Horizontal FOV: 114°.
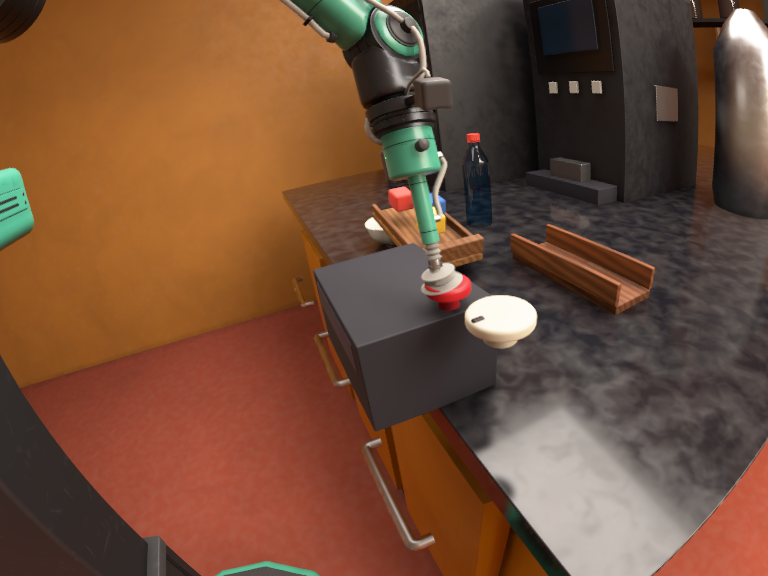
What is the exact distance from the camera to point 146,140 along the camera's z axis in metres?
2.001

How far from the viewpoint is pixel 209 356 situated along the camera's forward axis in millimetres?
2330

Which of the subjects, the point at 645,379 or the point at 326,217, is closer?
the point at 645,379

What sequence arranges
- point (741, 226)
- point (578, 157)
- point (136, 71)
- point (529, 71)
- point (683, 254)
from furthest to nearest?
point (136, 71) → point (529, 71) → point (578, 157) → point (741, 226) → point (683, 254)

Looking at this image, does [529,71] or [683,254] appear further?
[529,71]

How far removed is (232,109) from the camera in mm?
2135

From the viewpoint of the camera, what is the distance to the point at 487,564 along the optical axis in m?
0.578

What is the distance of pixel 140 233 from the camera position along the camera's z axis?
2.201 metres

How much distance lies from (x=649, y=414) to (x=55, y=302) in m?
3.200

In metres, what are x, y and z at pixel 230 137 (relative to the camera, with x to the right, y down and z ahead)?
(-0.975, -0.956, 2.200)

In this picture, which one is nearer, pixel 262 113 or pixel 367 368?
pixel 367 368

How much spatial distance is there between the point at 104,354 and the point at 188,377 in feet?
3.090

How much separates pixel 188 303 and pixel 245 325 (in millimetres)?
446

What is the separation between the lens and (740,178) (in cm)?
79.1

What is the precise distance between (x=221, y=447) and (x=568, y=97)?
2.029 metres

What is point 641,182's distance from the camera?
103.2 cm

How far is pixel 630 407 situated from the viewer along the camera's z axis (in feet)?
1.209

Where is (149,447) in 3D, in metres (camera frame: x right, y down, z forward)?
(-1.197, 0.814, 1.609)

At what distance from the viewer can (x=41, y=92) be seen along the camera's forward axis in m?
1.569

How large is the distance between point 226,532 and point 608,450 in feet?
4.651

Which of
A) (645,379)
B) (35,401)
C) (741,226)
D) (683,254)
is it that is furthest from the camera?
(35,401)

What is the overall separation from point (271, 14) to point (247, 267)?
1723 millimetres

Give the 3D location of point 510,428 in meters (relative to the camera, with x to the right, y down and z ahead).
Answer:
(0.137, 0.152, 0.385)
